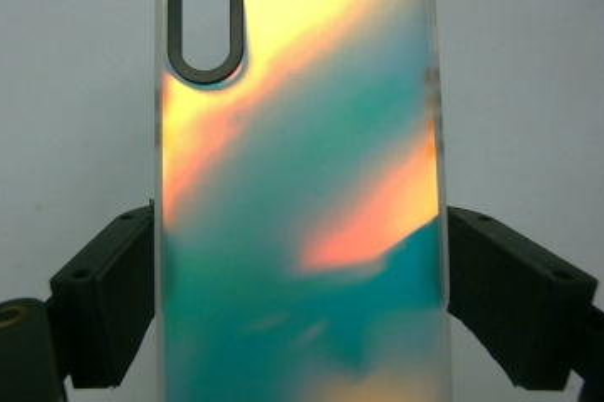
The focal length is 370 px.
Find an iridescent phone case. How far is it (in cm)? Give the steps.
Pixel: (301, 282)
Edge pixels: (160, 200), (442, 200)
Apparent size = 442 - 160 = 282 px
Real size ~ 6.4 cm
Depth = focal length * real size / apparent size = 370 * 6.4 / 282 = 8.4 cm
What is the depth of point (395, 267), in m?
0.083
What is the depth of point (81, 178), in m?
0.163
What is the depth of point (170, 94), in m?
0.081
